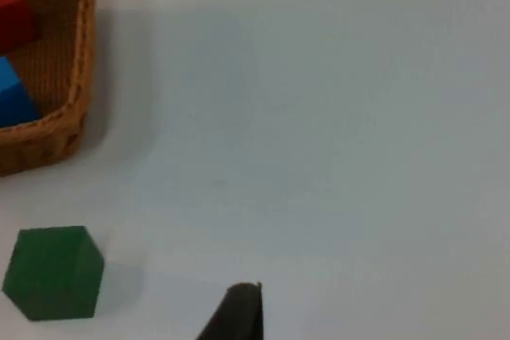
Edge to edge, the green cube at (x=54, y=274) spans 68mm.
